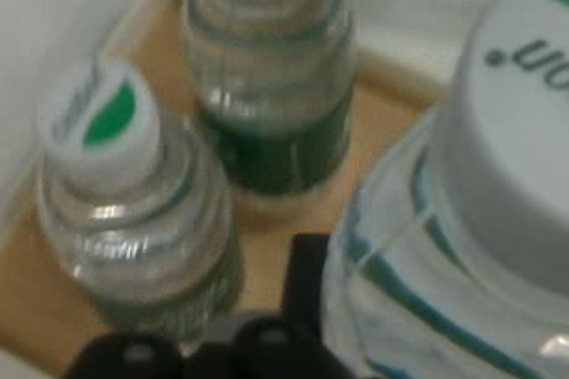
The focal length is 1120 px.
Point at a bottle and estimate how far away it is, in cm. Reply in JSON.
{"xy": [136, 210], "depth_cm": 32.1}
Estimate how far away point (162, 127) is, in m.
0.31
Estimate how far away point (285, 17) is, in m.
0.34
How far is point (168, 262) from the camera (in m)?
0.35
